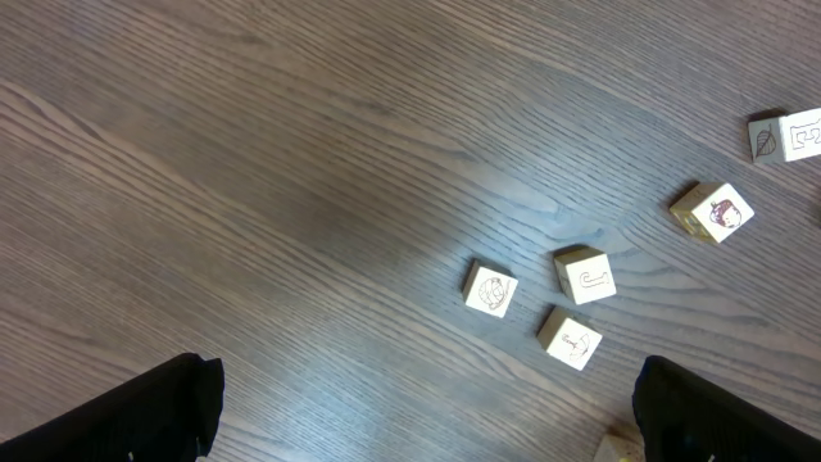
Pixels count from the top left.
Range to the pale wooden cube at (785, 136)?
a) 6.3in
b) 10.7in
c) 18.2in
d) 30.9in
Answer: b)
How much should the hand move in the plane at right angles to the fingers to point right at the pale wooden cube at (785, 136)?
a) right 9.7in; up 0.4in
b) left 9.7in; up 0.4in
Answer: a)
Measure the gap from the fingertips to the small wooden cube at (583, 265).
a) 5.9in
b) 9.0in
Answer: b)
